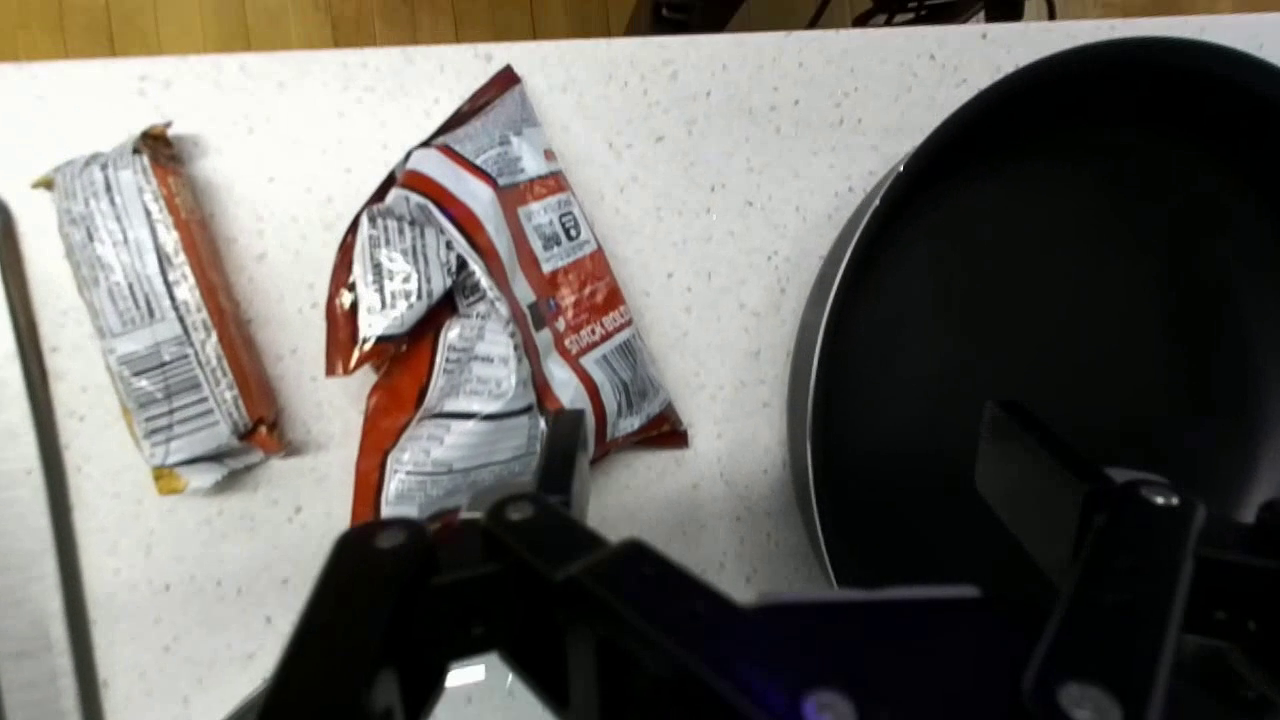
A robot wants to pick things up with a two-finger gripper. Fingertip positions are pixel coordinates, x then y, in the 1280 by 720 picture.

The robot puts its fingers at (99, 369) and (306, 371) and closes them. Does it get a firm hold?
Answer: Yes

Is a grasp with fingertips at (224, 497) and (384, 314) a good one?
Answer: No

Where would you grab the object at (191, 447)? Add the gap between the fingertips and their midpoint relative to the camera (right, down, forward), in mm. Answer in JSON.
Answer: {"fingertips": [[86, 337], [267, 284]], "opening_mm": 61, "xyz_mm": [-164, -14, 256]}

